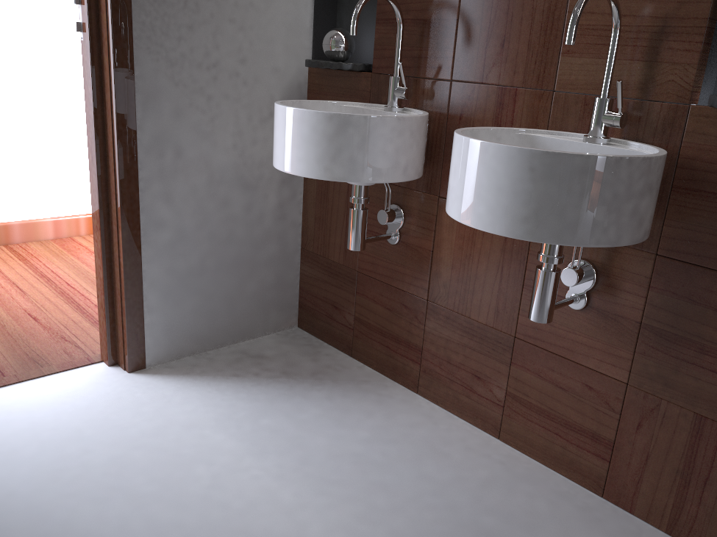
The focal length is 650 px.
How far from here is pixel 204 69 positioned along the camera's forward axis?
1.95 metres

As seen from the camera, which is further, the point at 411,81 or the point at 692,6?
the point at 411,81

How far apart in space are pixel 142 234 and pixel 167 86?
44cm

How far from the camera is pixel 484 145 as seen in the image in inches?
47.6

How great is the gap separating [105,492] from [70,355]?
75 centimetres

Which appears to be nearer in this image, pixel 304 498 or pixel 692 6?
pixel 692 6

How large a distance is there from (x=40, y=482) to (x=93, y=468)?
0.39 ft

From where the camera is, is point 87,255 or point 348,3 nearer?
point 348,3

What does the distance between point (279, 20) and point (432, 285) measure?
97 centimetres

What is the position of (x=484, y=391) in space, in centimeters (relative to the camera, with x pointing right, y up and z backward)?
(36, -35, -184)

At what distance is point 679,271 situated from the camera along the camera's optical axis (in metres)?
1.39

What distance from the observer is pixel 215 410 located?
74.3 inches

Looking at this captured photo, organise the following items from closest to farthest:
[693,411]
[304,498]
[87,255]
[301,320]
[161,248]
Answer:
[693,411]
[304,498]
[161,248]
[301,320]
[87,255]

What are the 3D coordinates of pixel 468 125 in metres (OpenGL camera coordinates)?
(0.29, 0.38, -1.74)

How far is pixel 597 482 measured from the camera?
63.7 inches

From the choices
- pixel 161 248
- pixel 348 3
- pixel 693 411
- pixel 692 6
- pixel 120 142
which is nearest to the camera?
pixel 692 6

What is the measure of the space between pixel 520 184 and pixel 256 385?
3.88ft

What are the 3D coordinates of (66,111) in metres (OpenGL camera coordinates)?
(-1.44, 0.77, -3.22)

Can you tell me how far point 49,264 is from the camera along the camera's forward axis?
297 centimetres

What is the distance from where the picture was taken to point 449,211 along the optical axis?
4.39 ft

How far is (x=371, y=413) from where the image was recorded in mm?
1925

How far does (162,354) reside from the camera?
2125 millimetres

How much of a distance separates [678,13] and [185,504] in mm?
1489
